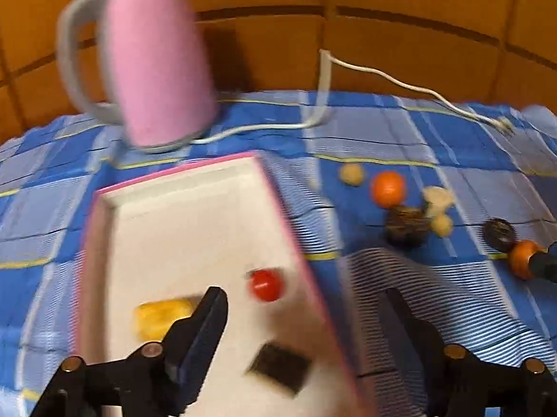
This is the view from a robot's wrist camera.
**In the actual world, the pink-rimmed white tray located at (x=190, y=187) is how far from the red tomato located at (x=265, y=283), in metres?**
About 0.16 metres, straight-line.

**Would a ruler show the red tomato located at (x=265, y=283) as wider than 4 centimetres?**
No

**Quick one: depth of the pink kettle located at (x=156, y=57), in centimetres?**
Estimated at 28 centimetres.

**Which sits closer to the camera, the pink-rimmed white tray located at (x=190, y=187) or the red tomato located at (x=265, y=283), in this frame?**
The red tomato is closer to the camera.

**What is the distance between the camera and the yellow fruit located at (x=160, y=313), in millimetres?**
Around 181 millimetres.

